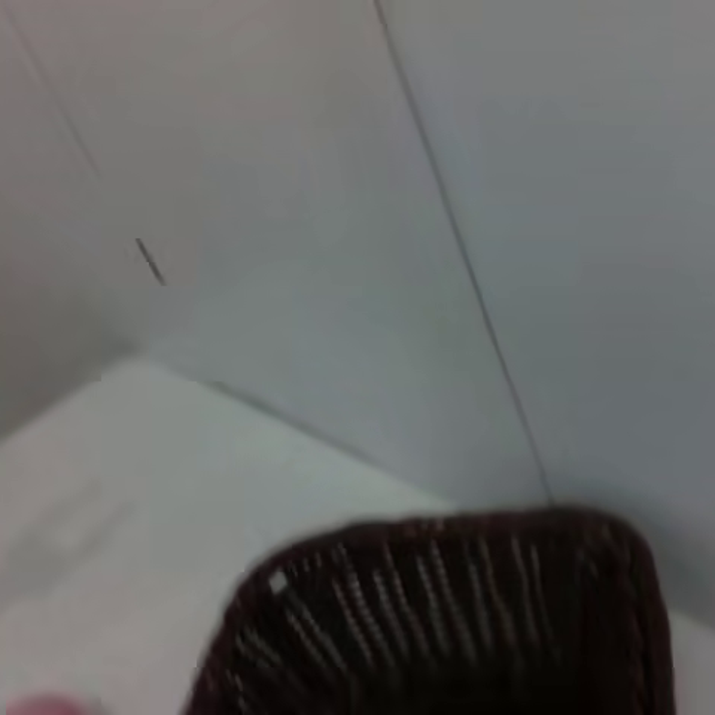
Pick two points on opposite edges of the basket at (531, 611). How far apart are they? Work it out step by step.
Real span ~ 20.4 cm
Edges: (227, 611), (665, 611)
Span in the image = 665 - 227 = 438 px
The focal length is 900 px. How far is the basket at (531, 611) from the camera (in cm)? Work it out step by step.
Depth = focal length * real span / span in the image = 900 * 20.4 / 438 = 41.9 cm
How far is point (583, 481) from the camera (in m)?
0.461
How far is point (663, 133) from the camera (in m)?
0.295
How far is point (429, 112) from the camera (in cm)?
36.7
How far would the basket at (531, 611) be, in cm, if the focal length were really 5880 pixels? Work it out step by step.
Depth = focal length * real span / span in the image = 5880 * 20.4 / 438 = 273.9 cm
